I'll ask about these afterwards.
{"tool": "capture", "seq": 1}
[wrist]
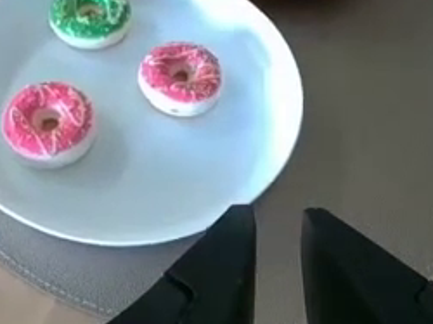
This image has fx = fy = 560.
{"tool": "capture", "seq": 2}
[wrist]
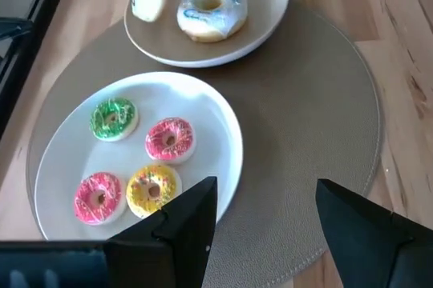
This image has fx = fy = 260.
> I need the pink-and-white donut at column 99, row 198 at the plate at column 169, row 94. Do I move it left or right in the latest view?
Right
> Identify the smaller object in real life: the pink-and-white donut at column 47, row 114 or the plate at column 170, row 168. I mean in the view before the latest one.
The pink-and-white donut
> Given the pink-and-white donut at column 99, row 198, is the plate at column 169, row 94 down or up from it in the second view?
Up
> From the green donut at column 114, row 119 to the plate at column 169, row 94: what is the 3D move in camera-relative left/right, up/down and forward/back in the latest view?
Right: 0.053 m / up: 0.029 m / forward: 0.017 m
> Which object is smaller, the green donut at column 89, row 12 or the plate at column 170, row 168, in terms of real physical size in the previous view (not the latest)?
The green donut
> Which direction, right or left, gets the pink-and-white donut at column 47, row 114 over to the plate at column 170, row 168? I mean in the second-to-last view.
Right
